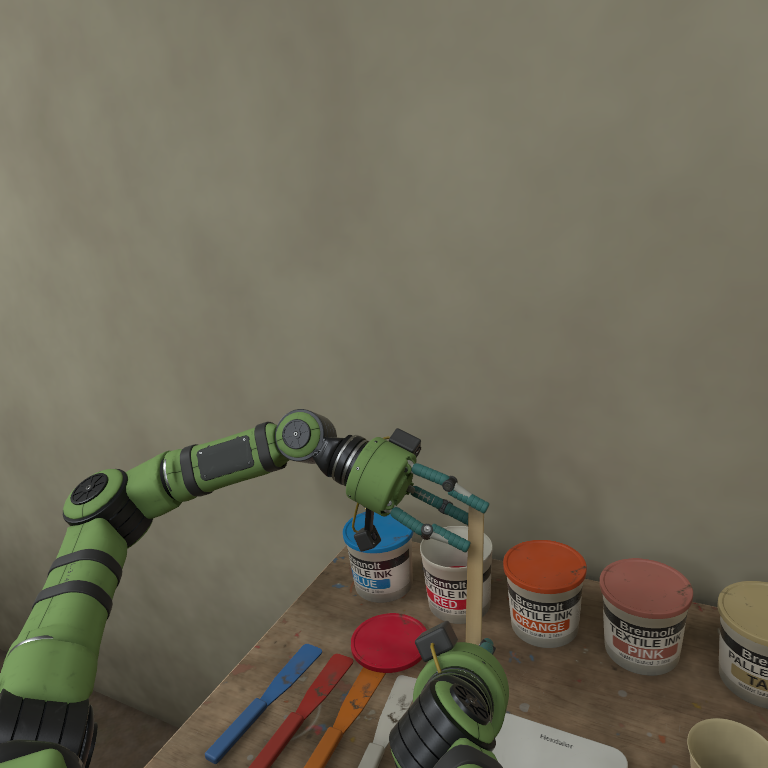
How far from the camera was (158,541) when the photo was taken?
168.2 cm

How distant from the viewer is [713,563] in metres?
1.013

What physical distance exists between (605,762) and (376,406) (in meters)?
0.660

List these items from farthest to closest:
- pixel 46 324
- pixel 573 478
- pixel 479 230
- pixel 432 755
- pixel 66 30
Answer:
1. pixel 46 324
2. pixel 66 30
3. pixel 573 478
4. pixel 479 230
5. pixel 432 755

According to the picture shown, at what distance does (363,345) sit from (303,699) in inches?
23.03

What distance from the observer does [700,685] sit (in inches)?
35.11

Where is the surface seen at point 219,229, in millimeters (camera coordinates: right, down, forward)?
(-315, -296, 1229)

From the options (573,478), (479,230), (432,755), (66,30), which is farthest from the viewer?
(66,30)

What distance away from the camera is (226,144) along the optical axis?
3.787 ft

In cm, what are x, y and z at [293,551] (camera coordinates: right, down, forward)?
(-20.5, 37.9, 145.5)

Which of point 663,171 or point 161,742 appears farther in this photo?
point 161,742

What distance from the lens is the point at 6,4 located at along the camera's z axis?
4.184 ft

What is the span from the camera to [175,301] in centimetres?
134.9

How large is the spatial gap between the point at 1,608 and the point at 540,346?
7.193 ft

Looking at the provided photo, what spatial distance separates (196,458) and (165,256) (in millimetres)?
650

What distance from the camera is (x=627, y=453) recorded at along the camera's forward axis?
1.014 m

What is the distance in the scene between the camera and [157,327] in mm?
1401

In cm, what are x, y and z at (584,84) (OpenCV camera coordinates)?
(26.9, -40.2, 86.1)

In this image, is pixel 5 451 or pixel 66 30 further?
pixel 5 451

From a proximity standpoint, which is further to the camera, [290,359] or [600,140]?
[290,359]

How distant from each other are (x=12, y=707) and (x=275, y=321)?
0.800 meters

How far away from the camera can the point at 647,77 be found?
82.6 cm

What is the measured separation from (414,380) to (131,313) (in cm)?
69.0
